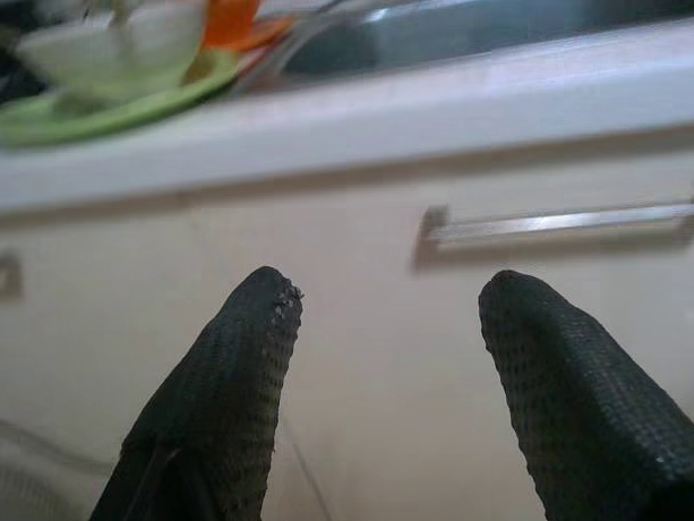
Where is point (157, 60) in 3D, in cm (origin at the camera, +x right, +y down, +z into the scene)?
(-15.8, -16.7, 38.0)

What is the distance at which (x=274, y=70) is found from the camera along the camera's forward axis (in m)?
0.473

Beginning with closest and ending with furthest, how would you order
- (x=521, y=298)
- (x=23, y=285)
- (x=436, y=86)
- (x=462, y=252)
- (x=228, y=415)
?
1. (x=228, y=415)
2. (x=521, y=298)
3. (x=436, y=86)
4. (x=462, y=252)
5. (x=23, y=285)

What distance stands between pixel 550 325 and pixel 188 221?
1.072ft

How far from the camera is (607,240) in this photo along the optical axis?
1.073 feet

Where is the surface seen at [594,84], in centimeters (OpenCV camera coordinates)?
(14.0, -9.9, 25.6)

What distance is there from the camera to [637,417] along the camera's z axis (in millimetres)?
58

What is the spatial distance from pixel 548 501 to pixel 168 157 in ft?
1.035

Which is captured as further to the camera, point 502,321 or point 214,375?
point 502,321

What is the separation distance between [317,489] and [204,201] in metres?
0.470

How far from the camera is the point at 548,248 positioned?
0.336m

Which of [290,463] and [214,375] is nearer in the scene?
[214,375]

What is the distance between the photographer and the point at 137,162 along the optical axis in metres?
0.327

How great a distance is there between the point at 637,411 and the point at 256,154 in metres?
0.285

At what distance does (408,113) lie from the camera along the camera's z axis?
27.8 centimetres

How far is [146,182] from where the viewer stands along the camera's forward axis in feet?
1.095

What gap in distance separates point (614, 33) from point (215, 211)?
31.2cm

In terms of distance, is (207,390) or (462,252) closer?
(207,390)

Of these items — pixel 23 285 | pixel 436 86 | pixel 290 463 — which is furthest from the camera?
pixel 290 463

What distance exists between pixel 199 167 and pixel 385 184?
5.14 inches

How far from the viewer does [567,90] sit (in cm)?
25.8

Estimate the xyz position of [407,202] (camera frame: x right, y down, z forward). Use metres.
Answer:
(0.042, -0.041, 0.324)

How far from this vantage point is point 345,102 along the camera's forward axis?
0.309m
